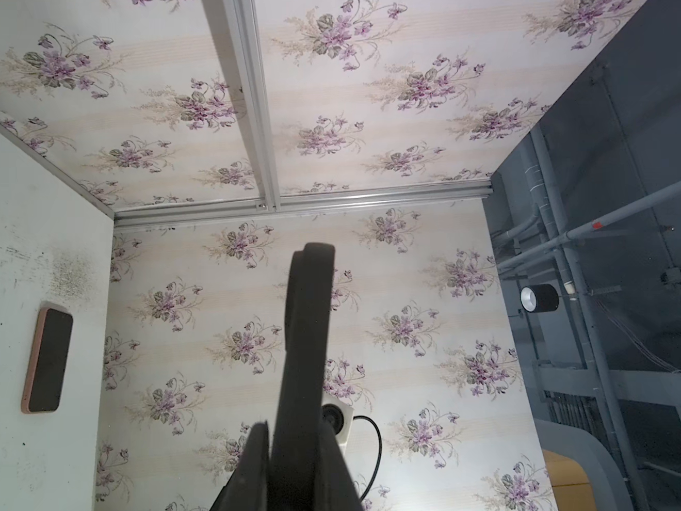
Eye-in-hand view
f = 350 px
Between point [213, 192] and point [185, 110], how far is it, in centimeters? 27.3 centimeters
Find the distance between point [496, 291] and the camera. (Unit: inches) 36.5 inches
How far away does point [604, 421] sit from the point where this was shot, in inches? 92.1 inches
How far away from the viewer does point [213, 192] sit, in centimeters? 80.7 centimeters
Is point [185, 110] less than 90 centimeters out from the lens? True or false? True
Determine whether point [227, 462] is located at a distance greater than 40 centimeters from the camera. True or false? True
